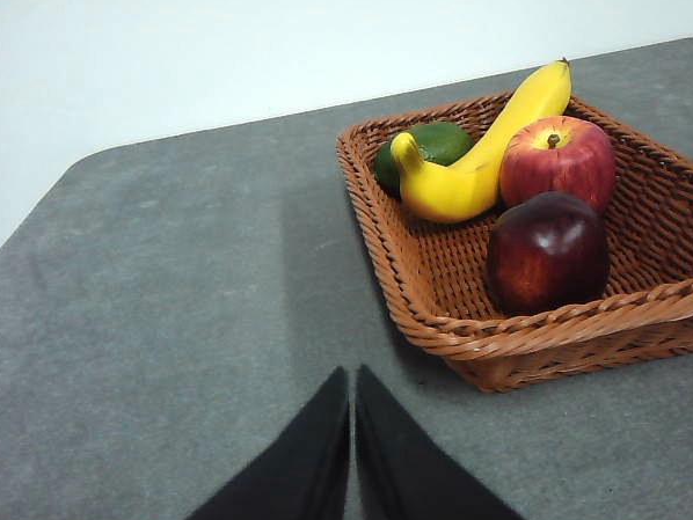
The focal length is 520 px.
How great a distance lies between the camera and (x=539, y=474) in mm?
226

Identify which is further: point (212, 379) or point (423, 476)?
point (212, 379)

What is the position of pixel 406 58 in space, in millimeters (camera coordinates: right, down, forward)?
(78, -263, 685)

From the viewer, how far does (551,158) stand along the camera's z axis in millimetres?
316

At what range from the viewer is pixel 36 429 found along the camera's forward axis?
0.970 feet

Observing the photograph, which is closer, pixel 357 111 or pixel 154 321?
pixel 154 321

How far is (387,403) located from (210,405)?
0.212 m

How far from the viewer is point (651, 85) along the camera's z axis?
589 millimetres

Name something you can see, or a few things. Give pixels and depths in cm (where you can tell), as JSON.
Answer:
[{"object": "dark green fruit", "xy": [431, 148], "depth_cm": 40.1}, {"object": "woven brown wicker basket", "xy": [437, 307]}, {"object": "plum", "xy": [546, 253], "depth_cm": 25.3}, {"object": "brighter red apple", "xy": [559, 160], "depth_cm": 31.3}, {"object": "curved yellow banana", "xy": [483, 151], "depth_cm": 38.2}]

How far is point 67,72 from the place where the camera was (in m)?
0.639

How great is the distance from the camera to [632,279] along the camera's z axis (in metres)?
0.308

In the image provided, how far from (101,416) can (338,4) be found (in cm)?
54.0

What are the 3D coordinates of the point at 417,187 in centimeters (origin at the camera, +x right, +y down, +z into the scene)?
(4.6, -4.7, 33.6)

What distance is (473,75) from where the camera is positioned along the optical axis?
0.710m

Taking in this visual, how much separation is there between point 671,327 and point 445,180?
156mm

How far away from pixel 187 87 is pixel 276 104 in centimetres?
11.2

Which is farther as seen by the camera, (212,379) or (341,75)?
(341,75)

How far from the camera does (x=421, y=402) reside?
268 mm
